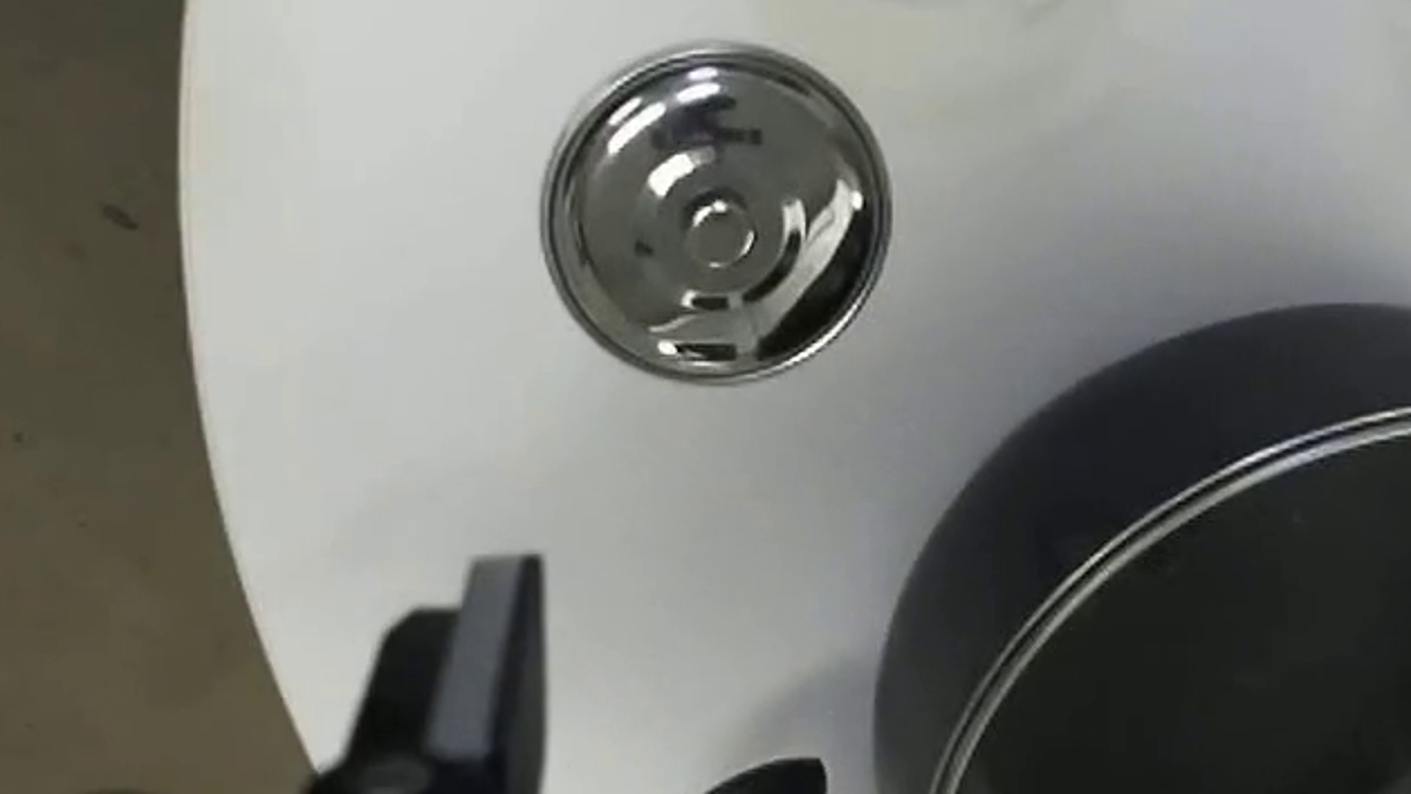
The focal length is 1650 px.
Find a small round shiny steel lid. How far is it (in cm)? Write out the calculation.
Location: (712, 178)
Edges: (543, 213), (889, 213)
Apparent span = 889 - 543 = 346 px
Actual span ≈ 9.5 cm
Depth = focal length * actual span / apparent span = 1650 * 9.5 / 346 = 45.3 cm
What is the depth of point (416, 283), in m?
0.46
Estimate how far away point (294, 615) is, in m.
0.50
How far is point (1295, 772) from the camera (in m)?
0.48
